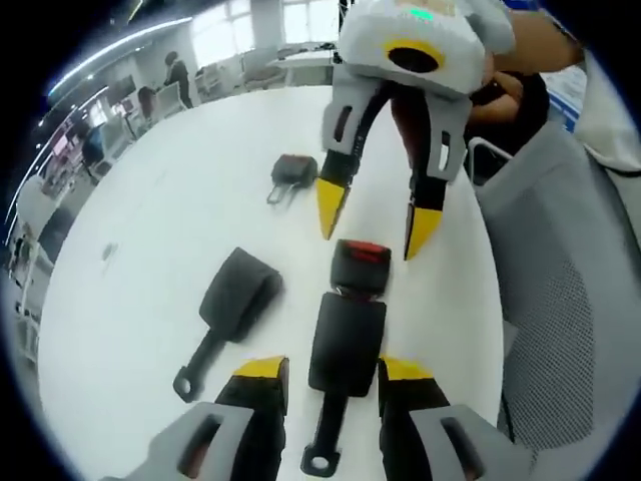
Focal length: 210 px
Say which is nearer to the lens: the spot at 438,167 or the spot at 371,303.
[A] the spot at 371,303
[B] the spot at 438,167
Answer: B
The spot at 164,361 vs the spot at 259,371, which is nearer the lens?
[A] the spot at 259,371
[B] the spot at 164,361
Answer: A
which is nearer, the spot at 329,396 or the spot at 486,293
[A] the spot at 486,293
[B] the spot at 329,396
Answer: B
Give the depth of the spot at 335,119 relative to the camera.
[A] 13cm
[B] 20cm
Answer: A
